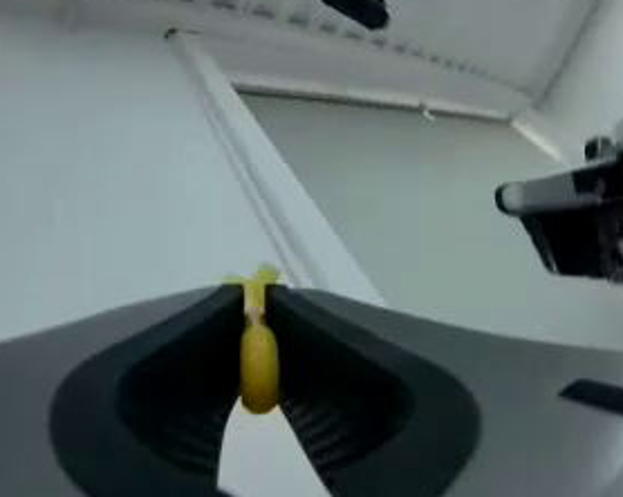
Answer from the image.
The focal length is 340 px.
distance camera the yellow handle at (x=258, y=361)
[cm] Maybe 10.0 centimeters.
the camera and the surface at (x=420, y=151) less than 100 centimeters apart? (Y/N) N.
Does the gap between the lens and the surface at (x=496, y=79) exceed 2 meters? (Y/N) Y.
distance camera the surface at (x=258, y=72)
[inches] Somewhere near 62.6 inches.
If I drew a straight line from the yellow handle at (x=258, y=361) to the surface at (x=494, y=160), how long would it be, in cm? Somewhere around 270.3 centimeters.
